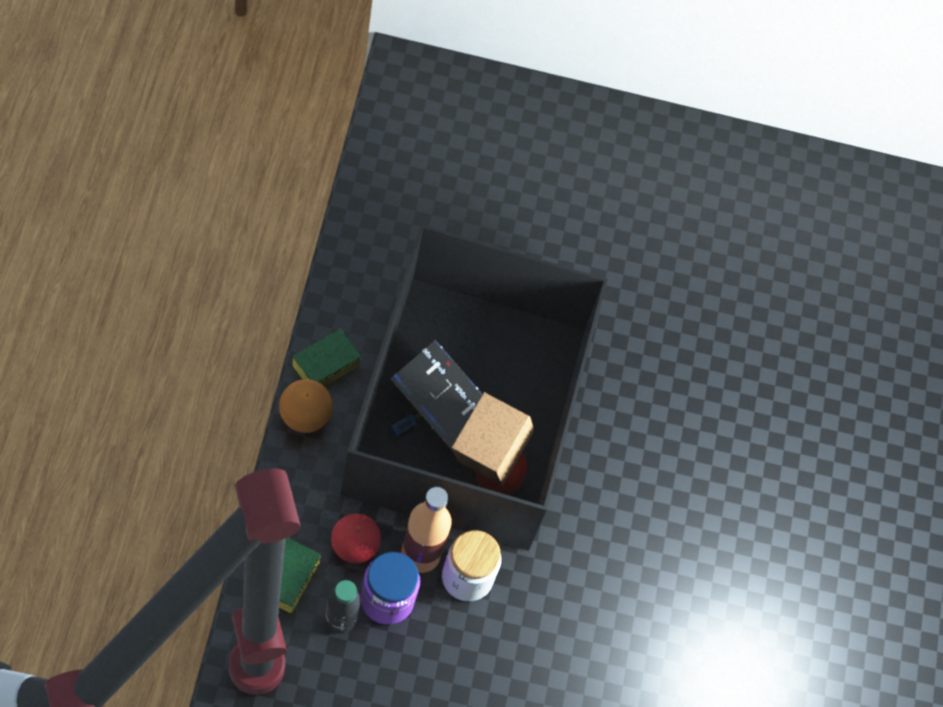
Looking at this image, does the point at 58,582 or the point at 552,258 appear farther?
the point at 58,582

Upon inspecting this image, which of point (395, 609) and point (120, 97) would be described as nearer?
point (395, 609)

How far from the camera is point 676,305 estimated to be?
3.07 meters

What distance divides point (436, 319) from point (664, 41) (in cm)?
60.8

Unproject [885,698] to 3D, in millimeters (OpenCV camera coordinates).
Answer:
(623, 519, 2815)

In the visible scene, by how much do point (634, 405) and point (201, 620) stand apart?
3.778 ft

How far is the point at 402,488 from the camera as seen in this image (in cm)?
276.5

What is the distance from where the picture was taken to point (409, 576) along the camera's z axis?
2.69 meters

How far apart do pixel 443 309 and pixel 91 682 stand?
1.03 meters

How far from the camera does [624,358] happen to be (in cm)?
301.6

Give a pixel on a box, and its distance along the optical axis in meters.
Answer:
(493,438), 2.737 meters

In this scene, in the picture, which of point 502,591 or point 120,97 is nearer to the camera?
point 502,591

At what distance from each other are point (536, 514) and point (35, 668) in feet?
4.40

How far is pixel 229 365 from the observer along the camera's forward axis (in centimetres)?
393.8

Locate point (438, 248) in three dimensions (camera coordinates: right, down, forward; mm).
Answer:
(-51, -165, 2921)

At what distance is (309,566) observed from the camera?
275.8 cm

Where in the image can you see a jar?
(471, 565)

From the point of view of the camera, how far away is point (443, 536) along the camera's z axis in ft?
8.84

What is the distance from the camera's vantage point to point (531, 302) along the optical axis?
9.823 ft
